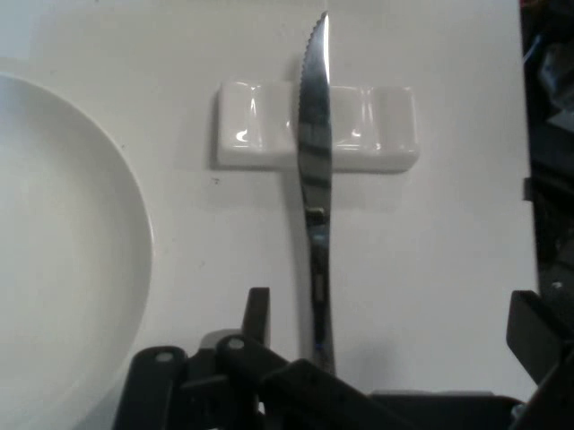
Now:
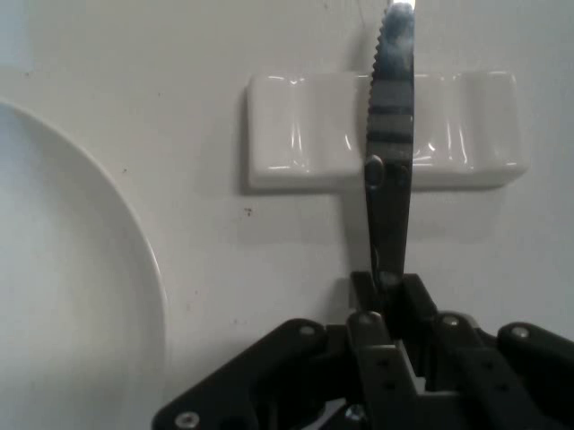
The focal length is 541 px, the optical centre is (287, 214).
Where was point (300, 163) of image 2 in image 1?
[256, 144]
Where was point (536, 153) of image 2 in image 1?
[431, 149]
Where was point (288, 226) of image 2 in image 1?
[245, 194]
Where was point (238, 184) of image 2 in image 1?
[209, 161]
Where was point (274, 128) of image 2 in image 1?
[237, 119]
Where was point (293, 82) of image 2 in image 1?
[253, 88]
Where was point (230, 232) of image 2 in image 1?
[201, 196]
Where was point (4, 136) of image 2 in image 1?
[36, 114]
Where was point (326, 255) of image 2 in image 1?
[273, 217]
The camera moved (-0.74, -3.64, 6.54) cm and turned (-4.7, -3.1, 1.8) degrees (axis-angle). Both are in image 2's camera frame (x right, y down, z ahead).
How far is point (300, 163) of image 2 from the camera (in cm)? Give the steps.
Match in image 1: (256, 144)
Lens distortion: small
Without the rotation = (256, 144) rotated by (4.7, 3.1, -1.8) degrees = (282, 99)
Shift in y = 99 − 163 = -64 px
Pixels from centre = 99 − 214 = -115 px
Depth = (focal length × move down − pixels from centre × move ahead) / shift = (541 × (-3.64) − (-115) × 6.54) / (-64) = (-1969.24 − (-752.1)) / (-64) = -1217.14 / (-64) = 19.0 cm
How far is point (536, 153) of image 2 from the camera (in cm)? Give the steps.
Match in image 1: (431, 149)
Lens distortion: small
Without the rotation = (431, 149) rotated by (4.7, 3.1, -1.8) degrees = (462, 97)
Shift in x = 462 − 536 = -74 px
Pixels from centre = 462 − 287 = 175 px
Depth = (focal length × move right − pixels from centre × move ahead) / shift = (541 × (-0.74) − 175 × 6.54) / (-74) = (-400.34 − 1144.5) / (-74) = -1544.84 / (-74) = 20.9 cm
